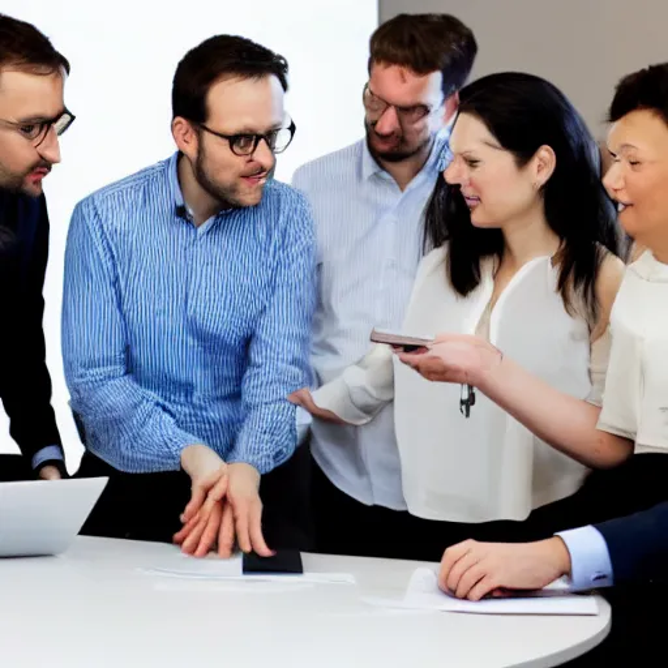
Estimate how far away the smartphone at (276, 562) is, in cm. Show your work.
Opposite edges: (242, 562), (301, 561)
Physical size across the view: about 10.3 cm
Size in the image = sqrt((301 - 242)^2 + (562 - 561)^2) = 59 px
Focal length: about 1280 px
Distance = focal length * physical size / size in the image = 1280 * 10.3 / 59 = 223.5 cm
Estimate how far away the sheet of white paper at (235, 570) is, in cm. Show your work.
Opposite edges: (145, 569), (354, 576)
Physical size across the view: about 35.1 cm
Size in the image = sqrt((354 - 145)^2 + (576 - 569)^2) = 209 px
Distance = focal length * physical size / size in the image = 1280 * 35.1 / 209 = 215.0 cm
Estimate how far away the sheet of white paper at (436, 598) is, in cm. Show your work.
Opposite edges: (365, 598), (595, 615)
Physical size across the view: about 34.8 cm
Size in the image = sqrt((595 - 365)^2 + (615 - 598)^2) = 231 px
Distance = focal length * physical size / size in the image = 1280 * 34.8 / 231 = 192.8 cm
